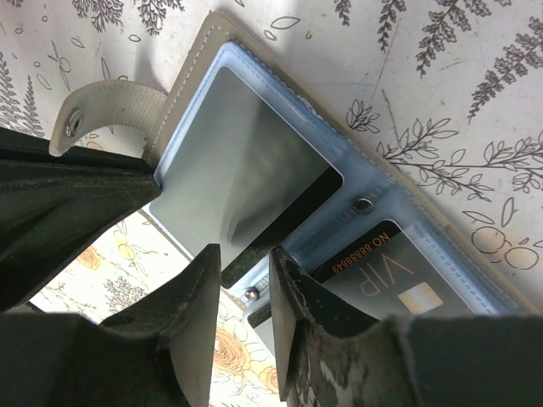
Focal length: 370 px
Checking: how far is pixel (530, 56) from my camera right now? Tell me briefly.
The camera's distance to pixel (530, 56) comes out to 0.093 m.
What's the z-distance of pixel (373, 104) from the camera? Use a full sentence.
Seen from the camera, pixel (373, 104) lies at a depth of 0.113 m.
Please tell me the depth of pixel (440, 294) as seen from the camera. Tell me briefly.
From the lens, pixel (440, 294) is about 0.122 m away.
What is the depth value of pixel (361, 161)? Tell me briefly.
The scene depth at pixel (361, 161) is 0.116 m.
